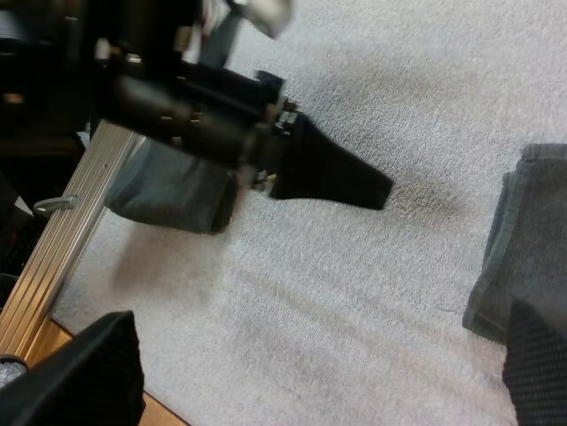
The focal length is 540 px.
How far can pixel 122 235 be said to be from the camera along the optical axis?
66.5 cm

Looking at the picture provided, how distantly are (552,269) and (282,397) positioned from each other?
247 mm

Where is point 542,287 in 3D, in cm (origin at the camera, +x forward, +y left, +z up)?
(39.7, -18.4, -4.8)

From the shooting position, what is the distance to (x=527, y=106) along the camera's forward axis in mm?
456

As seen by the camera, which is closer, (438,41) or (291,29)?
(438,41)

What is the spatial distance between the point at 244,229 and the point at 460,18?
0.30 metres

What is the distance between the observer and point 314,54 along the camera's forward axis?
1.978ft

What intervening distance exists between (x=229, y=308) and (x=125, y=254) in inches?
7.10

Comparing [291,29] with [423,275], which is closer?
[423,275]

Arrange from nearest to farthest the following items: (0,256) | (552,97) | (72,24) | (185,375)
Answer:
1. (72,24)
2. (552,97)
3. (185,375)
4. (0,256)

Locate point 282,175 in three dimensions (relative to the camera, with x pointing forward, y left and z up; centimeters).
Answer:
(32.9, 0.5, 2.8)

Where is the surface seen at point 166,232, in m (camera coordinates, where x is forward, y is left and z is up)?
(0.626, 0.144, -0.014)

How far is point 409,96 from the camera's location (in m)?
0.52

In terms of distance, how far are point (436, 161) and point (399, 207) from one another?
2.03 inches

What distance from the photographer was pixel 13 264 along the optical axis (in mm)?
1268

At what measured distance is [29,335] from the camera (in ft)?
2.20

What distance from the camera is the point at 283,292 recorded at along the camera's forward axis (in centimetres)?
51.7

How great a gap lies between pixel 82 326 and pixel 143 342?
109 mm

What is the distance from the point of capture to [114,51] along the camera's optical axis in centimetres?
29.0

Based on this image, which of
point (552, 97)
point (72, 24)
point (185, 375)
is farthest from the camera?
point (185, 375)

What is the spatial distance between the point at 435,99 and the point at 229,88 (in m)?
0.26

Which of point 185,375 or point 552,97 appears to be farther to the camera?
point 185,375

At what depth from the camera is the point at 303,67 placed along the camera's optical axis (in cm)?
60.4
